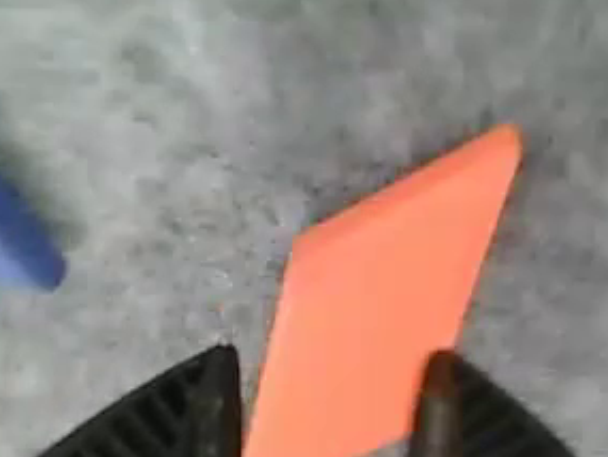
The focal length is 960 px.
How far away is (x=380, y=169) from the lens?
138mm

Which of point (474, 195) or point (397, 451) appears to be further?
point (397, 451)

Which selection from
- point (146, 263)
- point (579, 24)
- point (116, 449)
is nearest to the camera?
point (116, 449)

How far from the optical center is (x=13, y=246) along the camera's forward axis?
139 mm

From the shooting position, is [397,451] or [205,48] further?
[397,451]

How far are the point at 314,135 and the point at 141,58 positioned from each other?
26 mm

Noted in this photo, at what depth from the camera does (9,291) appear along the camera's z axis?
5.96 inches

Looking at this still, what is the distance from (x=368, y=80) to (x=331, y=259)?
0.025m

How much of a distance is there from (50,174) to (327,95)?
0.042 m

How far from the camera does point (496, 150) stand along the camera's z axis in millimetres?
127

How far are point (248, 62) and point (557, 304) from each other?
0.196ft

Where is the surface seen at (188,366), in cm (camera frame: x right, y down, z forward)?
(-1.4, 1.7, 12.0)

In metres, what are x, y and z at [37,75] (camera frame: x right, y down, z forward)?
(-0.037, -0.021, 0.134)

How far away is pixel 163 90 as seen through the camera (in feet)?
0.439

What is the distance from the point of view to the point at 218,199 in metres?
0.142

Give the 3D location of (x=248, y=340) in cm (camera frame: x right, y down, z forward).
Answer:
(-0.9, 1.8, 15.4)

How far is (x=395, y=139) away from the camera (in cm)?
13.5

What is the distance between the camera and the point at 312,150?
0.449ft

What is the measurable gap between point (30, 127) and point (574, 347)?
89 mm

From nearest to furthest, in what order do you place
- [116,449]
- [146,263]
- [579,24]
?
[116,449] < [579,24] < [146,263]

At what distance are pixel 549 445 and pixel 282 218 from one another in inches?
2.08

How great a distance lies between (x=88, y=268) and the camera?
0.149 m

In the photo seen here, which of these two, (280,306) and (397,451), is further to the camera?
(397,451)
